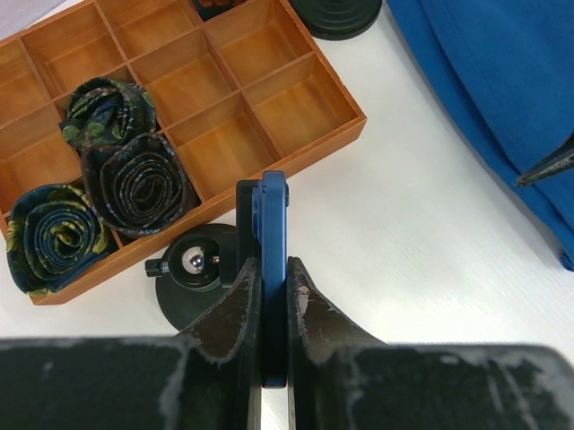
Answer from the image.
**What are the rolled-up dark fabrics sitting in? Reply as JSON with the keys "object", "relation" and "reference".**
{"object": "rolled-up dark fabrics", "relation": "in", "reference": "wooden tray with compartments"}

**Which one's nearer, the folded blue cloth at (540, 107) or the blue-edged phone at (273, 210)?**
It looks like the blue-edged phone is nearer.

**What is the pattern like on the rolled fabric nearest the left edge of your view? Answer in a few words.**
yellow-green print on dark fabric

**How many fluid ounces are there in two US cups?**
There are 16 US fluid ounces in two US cups.

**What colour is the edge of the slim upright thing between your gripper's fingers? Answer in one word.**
Blue

